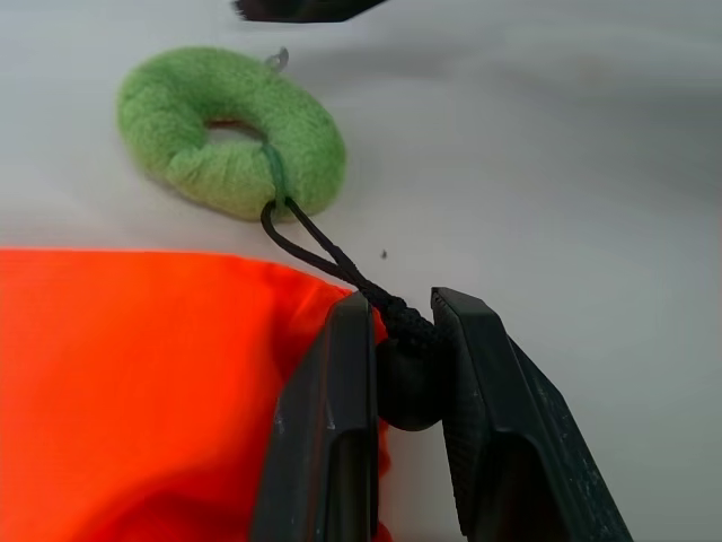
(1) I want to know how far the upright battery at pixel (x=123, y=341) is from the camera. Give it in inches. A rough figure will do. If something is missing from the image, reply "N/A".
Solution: N/A
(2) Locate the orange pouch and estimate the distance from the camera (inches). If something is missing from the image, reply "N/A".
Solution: (x=135, y=384), 3 inches
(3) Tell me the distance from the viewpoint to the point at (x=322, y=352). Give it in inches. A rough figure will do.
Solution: 3 inches
